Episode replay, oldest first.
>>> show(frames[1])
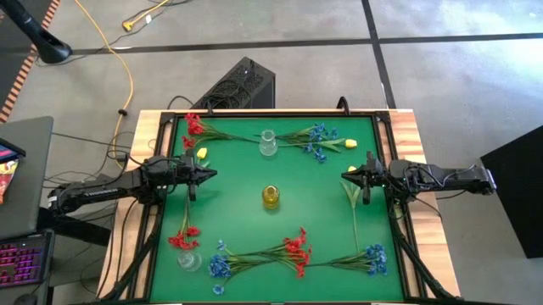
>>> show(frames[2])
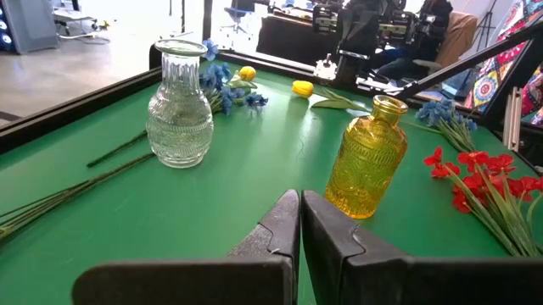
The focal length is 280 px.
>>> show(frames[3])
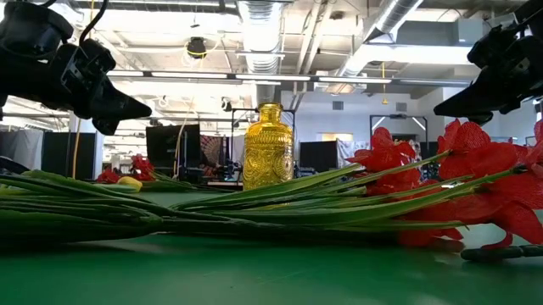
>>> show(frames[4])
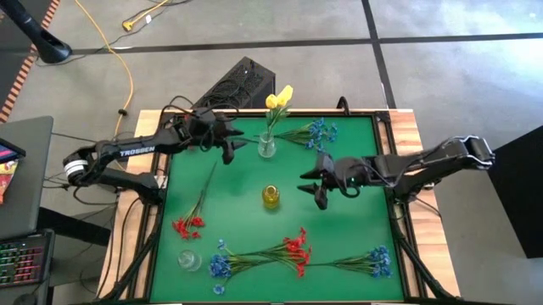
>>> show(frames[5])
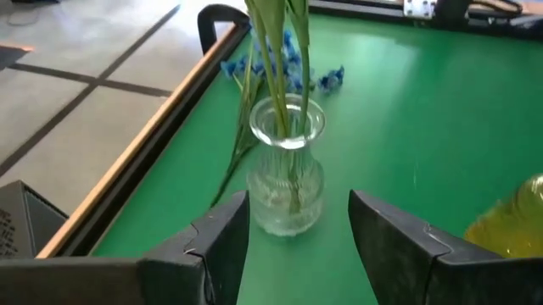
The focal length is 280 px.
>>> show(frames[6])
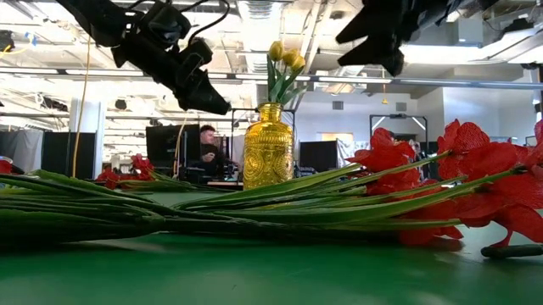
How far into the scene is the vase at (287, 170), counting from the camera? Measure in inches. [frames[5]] About 8.0 inches
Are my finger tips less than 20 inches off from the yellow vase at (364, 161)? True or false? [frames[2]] True
